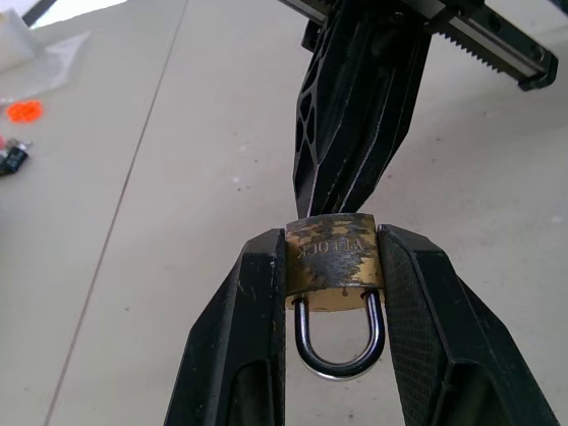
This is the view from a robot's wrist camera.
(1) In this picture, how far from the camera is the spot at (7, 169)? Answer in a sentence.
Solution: The spot at (7, 169) sits about 392 mm away.
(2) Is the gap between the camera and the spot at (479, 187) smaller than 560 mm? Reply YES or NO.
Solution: YES
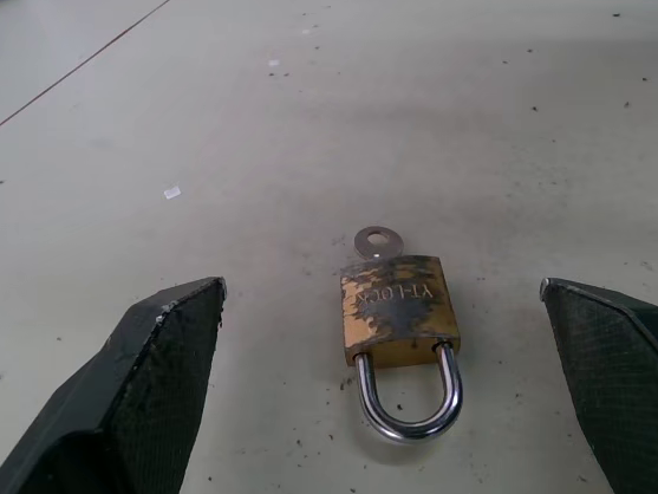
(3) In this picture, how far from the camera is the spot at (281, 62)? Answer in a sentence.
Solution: The spot at (281, 62) sits about 200 mm away.
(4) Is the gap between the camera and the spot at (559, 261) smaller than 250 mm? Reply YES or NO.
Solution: YES
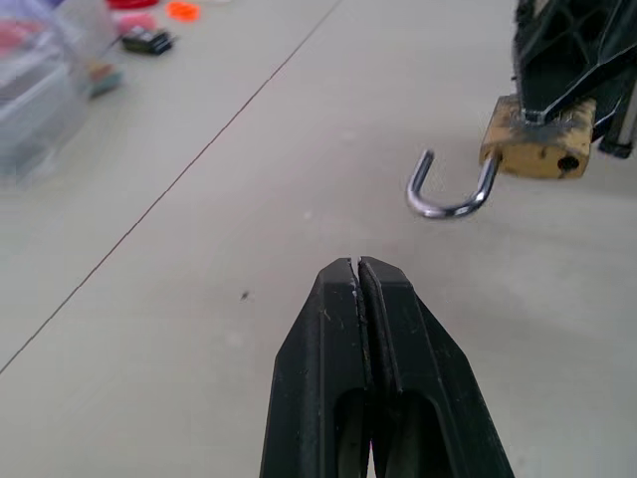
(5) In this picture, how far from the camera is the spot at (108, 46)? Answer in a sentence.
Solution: The spot at (108, 46) sits about 399 mm away.
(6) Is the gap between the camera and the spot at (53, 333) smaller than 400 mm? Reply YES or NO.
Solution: YES
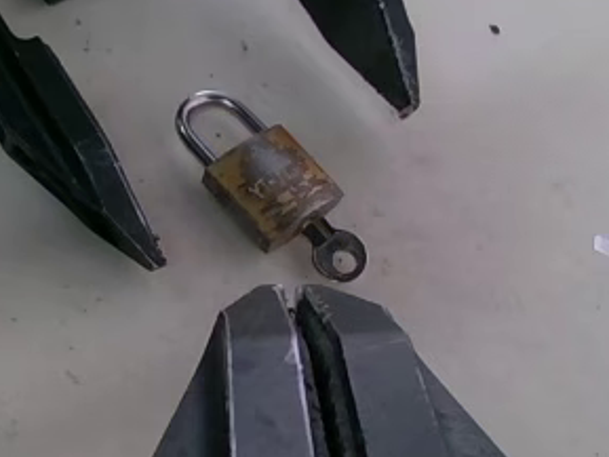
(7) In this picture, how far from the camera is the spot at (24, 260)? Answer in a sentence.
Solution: The spot at (24, 260) sits about 178 mm away.
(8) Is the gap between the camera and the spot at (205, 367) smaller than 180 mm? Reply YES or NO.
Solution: YES
